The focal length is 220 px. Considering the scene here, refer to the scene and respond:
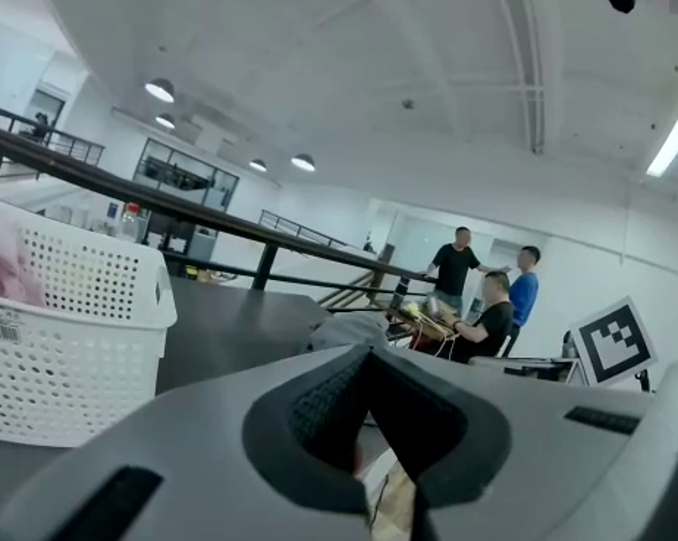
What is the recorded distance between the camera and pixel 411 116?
3340 millimetres

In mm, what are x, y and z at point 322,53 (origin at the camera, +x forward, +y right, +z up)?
(2467, -364, 3272)

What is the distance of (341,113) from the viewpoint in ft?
12.779

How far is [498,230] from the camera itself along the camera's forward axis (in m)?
4.436

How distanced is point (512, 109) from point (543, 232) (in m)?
1.934

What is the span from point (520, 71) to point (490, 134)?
172.1 cm

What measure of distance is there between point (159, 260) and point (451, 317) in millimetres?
1859

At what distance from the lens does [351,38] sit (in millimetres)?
2076

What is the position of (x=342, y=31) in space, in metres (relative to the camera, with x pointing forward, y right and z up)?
(1.982, -0.058, 3.163)

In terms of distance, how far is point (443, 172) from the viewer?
11.641ft

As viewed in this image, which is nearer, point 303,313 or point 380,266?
point 303,313

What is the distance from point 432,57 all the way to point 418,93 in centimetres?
74.8

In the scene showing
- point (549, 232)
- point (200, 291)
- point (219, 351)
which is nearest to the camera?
point (219, 351)

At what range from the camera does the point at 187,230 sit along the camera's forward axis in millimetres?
7377

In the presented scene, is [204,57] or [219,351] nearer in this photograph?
[219,351]

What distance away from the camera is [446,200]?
11.574 feet

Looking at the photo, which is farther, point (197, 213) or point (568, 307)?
point (568, 307)

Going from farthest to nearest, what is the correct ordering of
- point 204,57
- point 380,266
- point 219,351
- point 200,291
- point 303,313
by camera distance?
1. point 204,57
2. point 380,266
3. point 303,313
4. point 200,291
5. point 219,351

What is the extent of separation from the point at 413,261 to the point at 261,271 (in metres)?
5.294

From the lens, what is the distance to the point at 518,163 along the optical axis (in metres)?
2.670

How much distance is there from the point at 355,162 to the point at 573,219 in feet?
14.690

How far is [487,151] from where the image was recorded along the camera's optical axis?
117.92 inches

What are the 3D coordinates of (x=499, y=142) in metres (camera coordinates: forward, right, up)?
(2.851, 2.757, 2.159)
